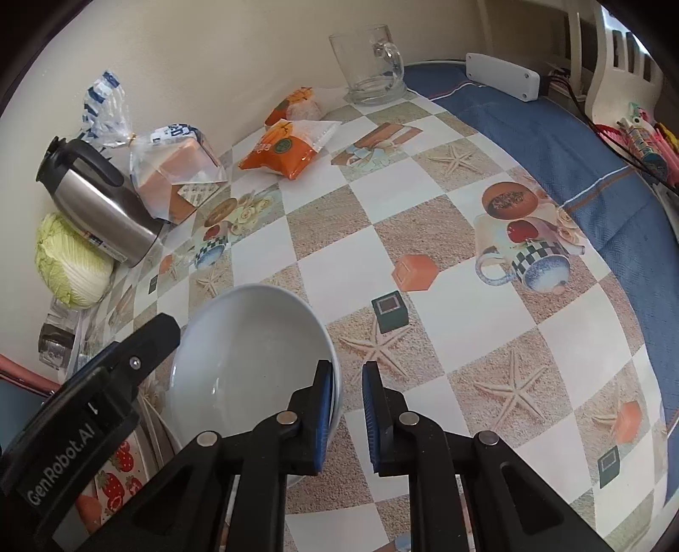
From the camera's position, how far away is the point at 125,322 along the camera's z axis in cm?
28.7

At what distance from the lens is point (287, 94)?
1.108ft

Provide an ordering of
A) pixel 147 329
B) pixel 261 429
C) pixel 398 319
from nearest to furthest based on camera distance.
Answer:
pixel 261 429 < pixel 147 329 < pixel 398 319

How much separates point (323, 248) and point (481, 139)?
19.7 centimetres

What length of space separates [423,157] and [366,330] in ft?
0.56

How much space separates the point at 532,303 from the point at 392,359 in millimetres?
98

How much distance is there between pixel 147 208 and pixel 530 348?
0.43 m

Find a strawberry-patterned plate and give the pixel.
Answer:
(119, 471)

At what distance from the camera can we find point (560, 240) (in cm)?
14.0

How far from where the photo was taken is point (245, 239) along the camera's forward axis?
24.6 cm

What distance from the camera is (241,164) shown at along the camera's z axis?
0.904ft

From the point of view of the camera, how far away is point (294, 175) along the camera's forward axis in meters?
0.24

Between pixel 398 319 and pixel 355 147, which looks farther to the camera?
pixel 355 147

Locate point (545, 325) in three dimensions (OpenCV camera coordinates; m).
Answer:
(0.125, 0.016, 0.127)

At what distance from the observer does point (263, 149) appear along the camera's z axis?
243 millimetres

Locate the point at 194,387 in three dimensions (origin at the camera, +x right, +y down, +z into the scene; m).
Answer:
(-0.095, 0.055, 0.138)

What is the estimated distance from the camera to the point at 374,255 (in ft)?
0.61

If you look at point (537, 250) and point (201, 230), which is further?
point (201, 230)

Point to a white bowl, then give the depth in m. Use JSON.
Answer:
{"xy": [246, 356], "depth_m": 0.152}
